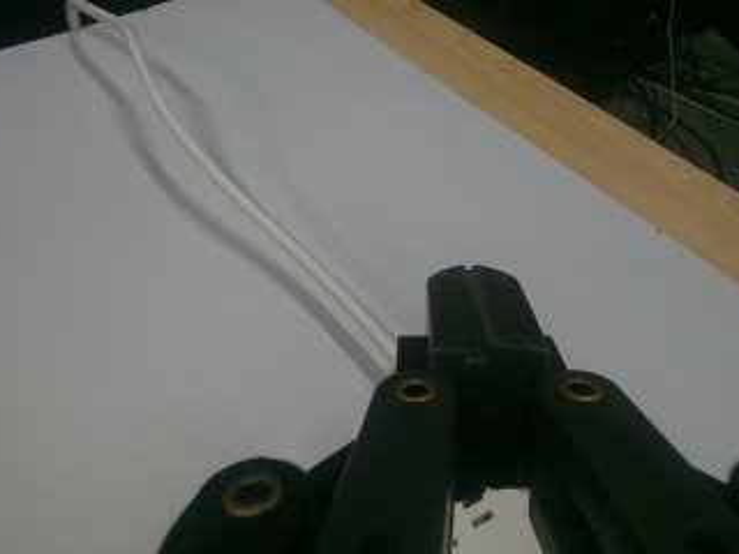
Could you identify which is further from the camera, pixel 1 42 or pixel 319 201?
pixel 1 42

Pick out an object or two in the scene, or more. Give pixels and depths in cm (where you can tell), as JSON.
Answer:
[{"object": "cable", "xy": [232, 192]}, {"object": "strip", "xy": [483, 515], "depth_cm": 16.0}]

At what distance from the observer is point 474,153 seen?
315 mm

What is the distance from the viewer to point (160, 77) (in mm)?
362

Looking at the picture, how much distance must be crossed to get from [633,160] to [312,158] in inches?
8.69

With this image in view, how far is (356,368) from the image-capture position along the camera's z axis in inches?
8.88

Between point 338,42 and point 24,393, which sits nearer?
point 24,393

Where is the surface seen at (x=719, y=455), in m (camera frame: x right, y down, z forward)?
(0.148, 0.076, 0.198)

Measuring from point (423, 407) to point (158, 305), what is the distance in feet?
0.69

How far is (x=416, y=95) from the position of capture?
1.156 feet

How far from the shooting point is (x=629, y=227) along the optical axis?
0.28 m

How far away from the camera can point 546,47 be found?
157.7 cm

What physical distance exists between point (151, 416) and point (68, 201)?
144 millimetres

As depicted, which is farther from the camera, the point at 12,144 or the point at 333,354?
the point at 12,144

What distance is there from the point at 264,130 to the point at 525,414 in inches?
11.52

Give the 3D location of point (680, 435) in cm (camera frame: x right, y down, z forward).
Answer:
(13.4, 6.8, 20.4)

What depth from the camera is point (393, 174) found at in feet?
0.99

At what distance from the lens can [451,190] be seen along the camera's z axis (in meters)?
0.29
